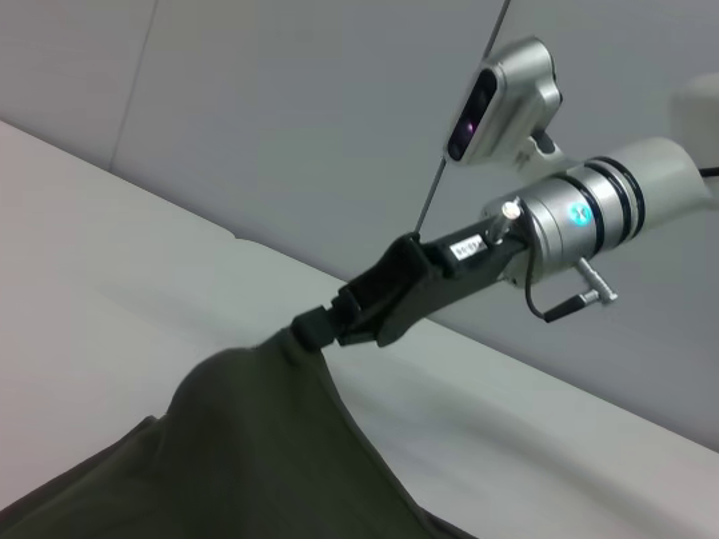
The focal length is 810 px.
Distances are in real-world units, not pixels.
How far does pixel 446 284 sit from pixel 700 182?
0.178 meters

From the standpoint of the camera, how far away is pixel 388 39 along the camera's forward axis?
83.0cm

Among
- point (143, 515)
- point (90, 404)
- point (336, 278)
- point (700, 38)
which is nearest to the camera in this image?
point (143, 515)

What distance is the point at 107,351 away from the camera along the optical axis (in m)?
0.525

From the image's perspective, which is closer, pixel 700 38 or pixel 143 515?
pixel 143 515

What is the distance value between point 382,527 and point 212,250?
0.449m

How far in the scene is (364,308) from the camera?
0.486 metres

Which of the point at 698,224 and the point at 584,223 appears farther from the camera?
the point at 698,224

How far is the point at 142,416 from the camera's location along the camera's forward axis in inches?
18.26

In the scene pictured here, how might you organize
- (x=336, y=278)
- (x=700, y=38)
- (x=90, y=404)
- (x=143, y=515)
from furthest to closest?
1. (x=336, y=278)
2. (x=700, y=38)
3. (x=90, y=404)
4. (x=143, y=515)

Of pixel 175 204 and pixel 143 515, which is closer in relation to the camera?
pixel 143 515

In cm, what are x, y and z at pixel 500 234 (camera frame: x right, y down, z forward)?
(8.3, -2.1, 47.9)

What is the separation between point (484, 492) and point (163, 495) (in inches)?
8.86

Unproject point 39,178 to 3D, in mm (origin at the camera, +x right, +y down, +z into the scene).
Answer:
(-332, -95, 838)

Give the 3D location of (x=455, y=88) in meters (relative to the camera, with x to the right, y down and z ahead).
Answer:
(0.096, -0.181, 0.818)

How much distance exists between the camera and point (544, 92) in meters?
0.536

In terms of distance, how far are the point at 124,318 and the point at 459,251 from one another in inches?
10.21

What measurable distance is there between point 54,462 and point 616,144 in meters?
0.589

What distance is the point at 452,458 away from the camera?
563 millimetres

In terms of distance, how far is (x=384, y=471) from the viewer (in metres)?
0.470

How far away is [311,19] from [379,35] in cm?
7.7

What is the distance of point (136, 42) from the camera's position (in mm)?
921

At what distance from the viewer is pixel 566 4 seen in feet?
2.545
